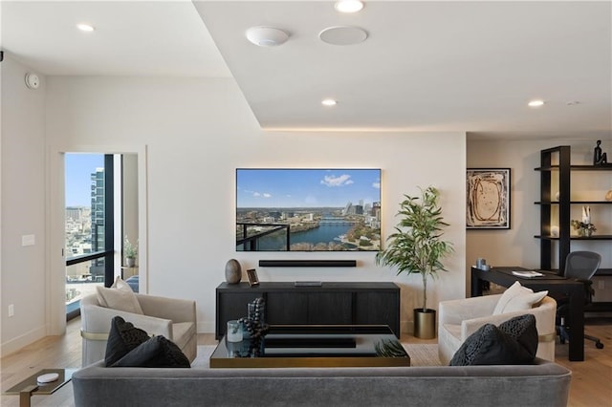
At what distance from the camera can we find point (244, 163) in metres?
5.13

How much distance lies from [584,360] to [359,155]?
3155 millimetres

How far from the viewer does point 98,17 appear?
345cm

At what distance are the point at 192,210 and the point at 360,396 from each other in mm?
3722

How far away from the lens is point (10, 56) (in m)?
4.38

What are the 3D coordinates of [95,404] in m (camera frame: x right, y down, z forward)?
(-0.92, 0.88, 1.86)

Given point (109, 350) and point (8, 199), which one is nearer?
point (109, 350)

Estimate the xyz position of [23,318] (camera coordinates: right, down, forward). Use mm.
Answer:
(-3058, 1247, 4594)

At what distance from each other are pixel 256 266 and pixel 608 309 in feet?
16.1

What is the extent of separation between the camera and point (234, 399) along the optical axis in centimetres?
182

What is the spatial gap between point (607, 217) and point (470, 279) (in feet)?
7.53

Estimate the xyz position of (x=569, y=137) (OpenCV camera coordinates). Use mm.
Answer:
(3562, -898, 5738)

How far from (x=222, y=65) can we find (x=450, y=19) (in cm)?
307

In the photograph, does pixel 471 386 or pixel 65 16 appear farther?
pixel 65 16

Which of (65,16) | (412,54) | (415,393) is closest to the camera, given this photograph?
(415,393)

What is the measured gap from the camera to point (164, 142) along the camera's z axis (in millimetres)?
5086

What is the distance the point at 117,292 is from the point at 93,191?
386 cm

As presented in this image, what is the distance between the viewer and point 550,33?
2246 millimetres

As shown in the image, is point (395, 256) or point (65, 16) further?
point (395, 256)

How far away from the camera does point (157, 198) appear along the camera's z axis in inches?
200

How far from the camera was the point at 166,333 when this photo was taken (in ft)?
10.5

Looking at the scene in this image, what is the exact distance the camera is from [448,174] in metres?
5.20

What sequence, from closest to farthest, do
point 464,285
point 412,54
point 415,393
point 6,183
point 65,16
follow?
point 415,393, point 412,54, point 65,16, point 6,183, point 464,285
